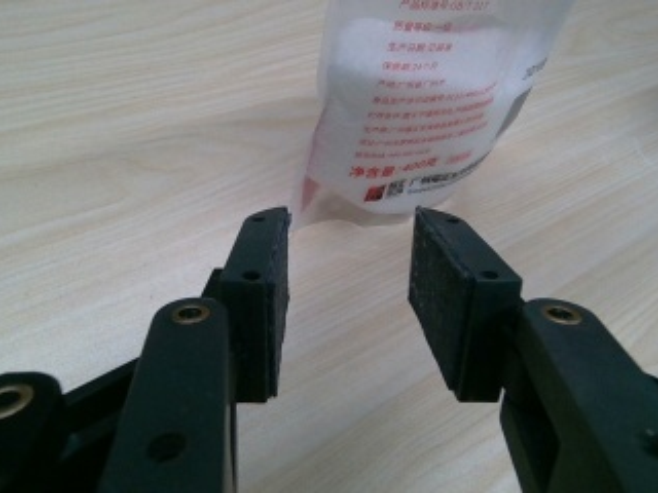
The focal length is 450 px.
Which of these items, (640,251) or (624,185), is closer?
(640,251)

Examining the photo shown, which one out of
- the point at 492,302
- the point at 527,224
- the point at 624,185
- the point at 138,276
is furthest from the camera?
the point at 624,185

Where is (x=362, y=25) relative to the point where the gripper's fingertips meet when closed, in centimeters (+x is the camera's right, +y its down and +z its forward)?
(0.1, -6.3, 1.0)

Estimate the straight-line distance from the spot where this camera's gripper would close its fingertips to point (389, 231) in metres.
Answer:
0.091

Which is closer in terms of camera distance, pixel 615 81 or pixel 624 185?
pixel 624 185

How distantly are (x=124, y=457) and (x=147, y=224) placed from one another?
0.145m

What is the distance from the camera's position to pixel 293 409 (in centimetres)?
14.7

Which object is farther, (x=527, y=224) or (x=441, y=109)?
(x=527, y=224)

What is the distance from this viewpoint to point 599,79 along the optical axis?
1.051 ft

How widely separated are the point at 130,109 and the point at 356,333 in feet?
0.513

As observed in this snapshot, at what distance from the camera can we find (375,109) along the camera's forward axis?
0.140 metres

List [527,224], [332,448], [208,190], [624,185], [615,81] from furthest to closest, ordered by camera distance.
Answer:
[615,81] → [624,185] → [527,224] → [208,190] → [332,448]

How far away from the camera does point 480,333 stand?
0.082 m

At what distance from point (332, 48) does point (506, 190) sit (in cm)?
14.0

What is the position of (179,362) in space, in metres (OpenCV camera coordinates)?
(-0.021, 0.017, 0.063)

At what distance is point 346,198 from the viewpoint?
17.4cm

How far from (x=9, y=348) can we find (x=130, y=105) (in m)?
0.129

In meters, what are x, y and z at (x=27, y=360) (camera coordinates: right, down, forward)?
(-0.097, 0.037, 0.141)

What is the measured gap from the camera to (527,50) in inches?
6.08

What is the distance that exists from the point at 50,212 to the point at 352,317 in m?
0.127

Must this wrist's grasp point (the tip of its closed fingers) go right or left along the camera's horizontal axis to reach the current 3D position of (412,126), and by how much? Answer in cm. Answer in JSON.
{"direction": "right", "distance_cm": 1.9}

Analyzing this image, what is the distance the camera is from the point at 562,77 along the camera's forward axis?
1.025 feet

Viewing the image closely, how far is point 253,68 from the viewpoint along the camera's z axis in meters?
0.256

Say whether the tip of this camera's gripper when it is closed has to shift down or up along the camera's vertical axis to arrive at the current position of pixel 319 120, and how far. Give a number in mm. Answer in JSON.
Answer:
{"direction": "up", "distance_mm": 43}

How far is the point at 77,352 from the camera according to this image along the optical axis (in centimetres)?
14.6

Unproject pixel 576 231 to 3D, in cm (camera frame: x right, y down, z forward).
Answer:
(12.3, -0.8, 22.2)

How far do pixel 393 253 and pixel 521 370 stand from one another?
11.8 cm
